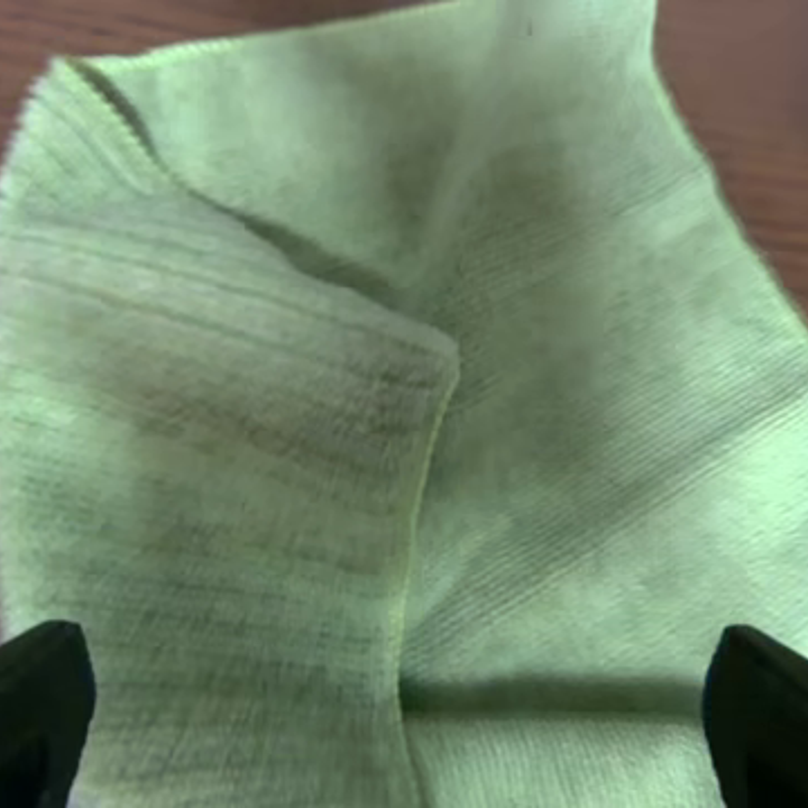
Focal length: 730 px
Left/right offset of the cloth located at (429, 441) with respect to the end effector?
Right 0.4in
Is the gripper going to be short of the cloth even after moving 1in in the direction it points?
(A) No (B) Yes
(B)
